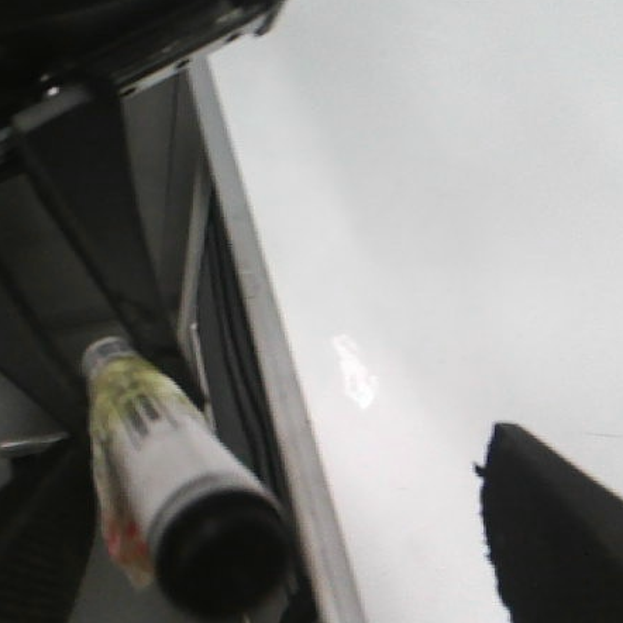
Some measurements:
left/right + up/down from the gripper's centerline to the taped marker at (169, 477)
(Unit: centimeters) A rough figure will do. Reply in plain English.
Move 2 centimetres to the left and 2 centimetres up.
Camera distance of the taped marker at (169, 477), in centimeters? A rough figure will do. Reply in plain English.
Approximately 9 centimetres.
